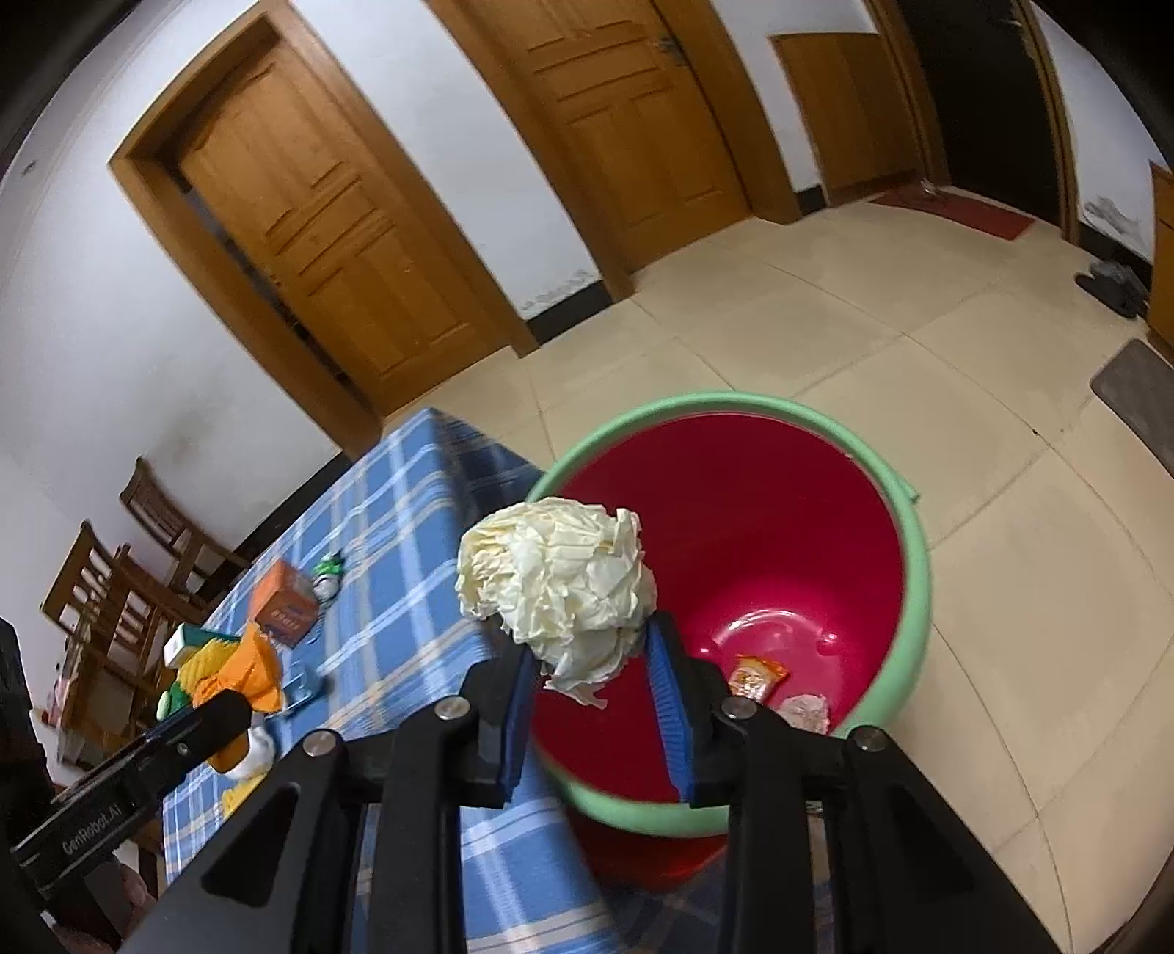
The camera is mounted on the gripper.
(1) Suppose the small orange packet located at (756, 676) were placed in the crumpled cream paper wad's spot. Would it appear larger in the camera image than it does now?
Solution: Yes.
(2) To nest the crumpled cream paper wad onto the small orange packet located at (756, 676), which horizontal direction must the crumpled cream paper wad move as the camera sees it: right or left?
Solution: Right.
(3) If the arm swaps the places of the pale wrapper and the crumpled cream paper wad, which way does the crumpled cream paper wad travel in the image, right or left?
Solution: Right.
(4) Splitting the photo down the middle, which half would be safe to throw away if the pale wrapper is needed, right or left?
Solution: Left.
